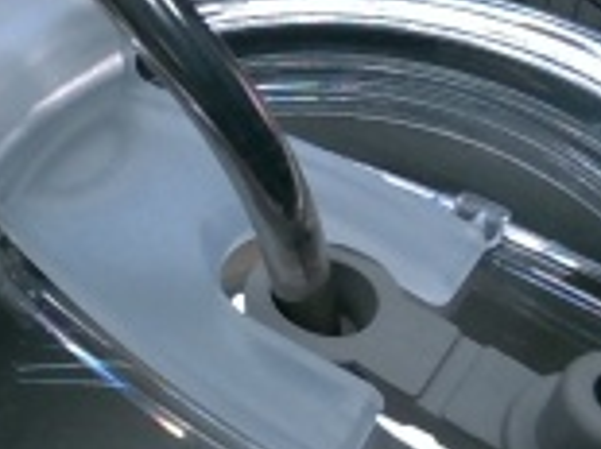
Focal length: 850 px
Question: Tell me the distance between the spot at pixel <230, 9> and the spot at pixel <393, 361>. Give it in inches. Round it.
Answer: 2 inches

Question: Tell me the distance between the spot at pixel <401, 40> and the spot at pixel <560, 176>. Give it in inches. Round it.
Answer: 1 inch

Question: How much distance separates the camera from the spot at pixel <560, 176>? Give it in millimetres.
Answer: 100 millimetres

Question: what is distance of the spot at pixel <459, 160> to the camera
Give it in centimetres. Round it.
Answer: 10 centimetres

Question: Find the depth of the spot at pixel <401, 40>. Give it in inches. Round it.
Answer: 4 inches

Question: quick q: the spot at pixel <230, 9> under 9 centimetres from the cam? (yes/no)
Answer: no

